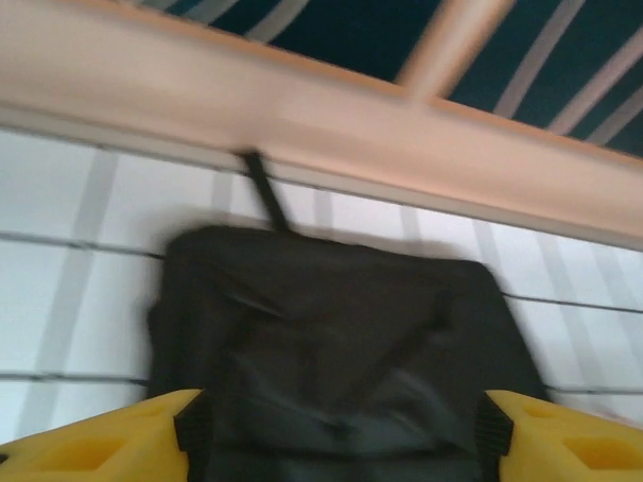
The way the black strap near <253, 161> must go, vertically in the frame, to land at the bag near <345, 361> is down.
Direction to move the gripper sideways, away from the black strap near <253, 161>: right.
